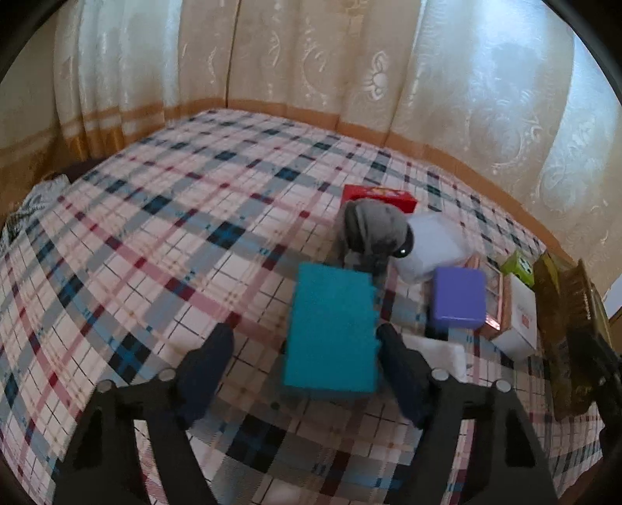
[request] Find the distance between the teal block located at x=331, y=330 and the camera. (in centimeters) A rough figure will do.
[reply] Somewhere near 10 centimeters.
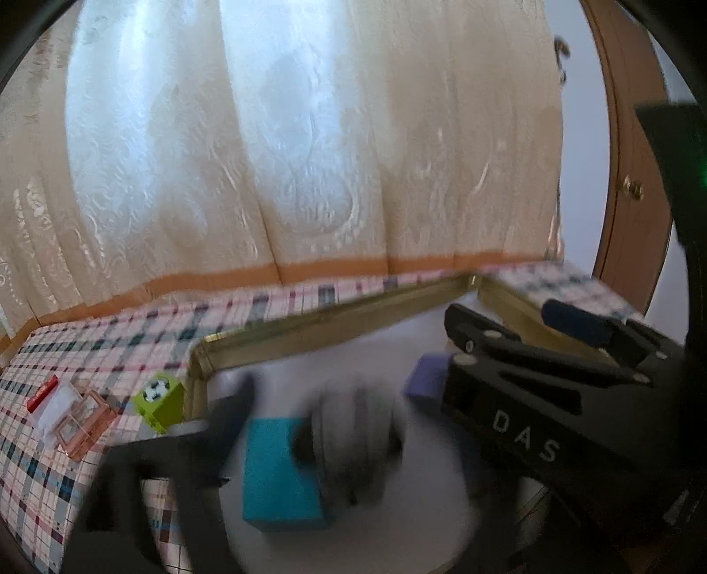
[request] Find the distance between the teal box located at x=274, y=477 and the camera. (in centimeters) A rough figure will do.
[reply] Somewhere near 11 centimeters.
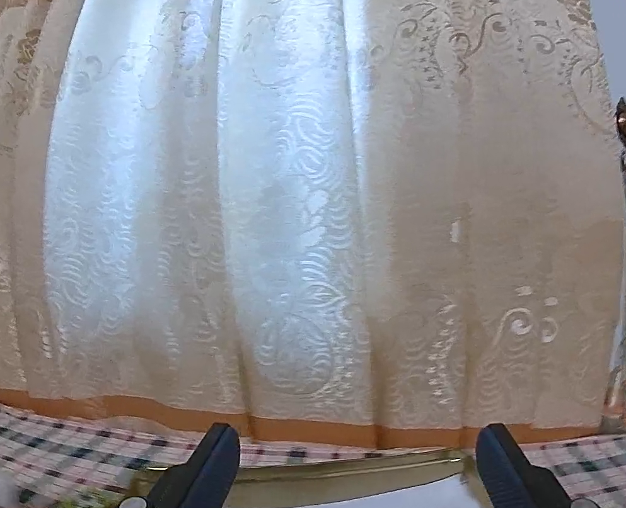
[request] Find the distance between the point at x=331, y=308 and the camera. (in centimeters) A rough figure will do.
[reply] Somewhere near 40 centimeters.
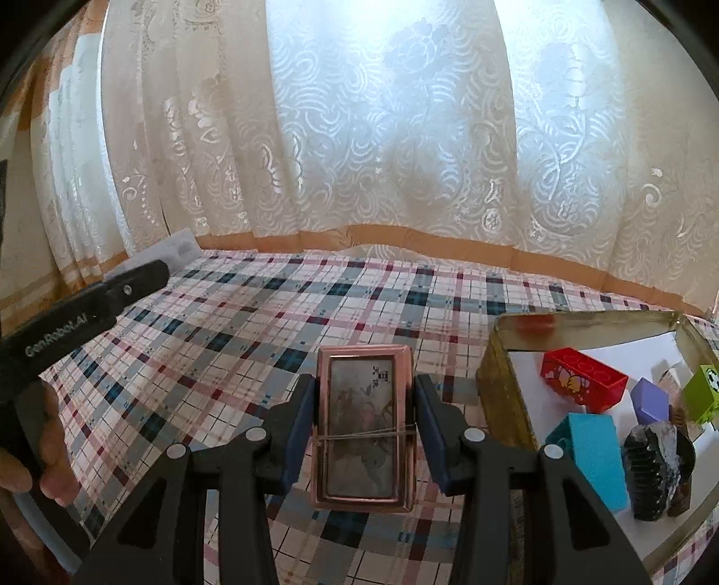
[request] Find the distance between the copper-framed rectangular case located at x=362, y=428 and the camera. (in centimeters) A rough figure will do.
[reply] Somewhere near 10 centimeters.
